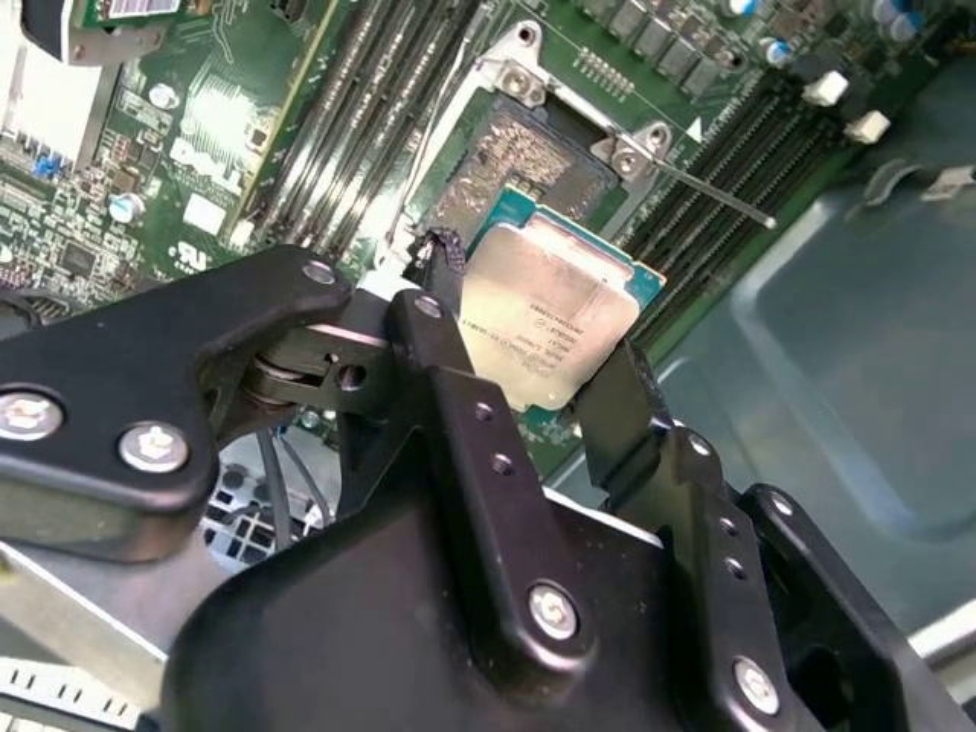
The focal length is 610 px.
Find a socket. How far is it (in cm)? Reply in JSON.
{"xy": [526, 160], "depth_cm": 21.3}
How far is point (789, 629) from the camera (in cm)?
10.1
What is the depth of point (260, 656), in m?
0.05
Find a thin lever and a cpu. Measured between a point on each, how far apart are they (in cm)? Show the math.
Thin lever: pixel (722, 195), depth: about 21.9 cm
Cpu: pixel (557, 307), depth: about 14.7 cm
Offset in the image plane: about 8.4 cm
Depth offset = 21.9 - 14.7 = 7.2 cm
Total distance = sqrt(offset in the image plane^2 + depth offset^2) = sqrt(8.4^2 + 7.2^2) = 11.1 cm
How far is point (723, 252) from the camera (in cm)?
23.0
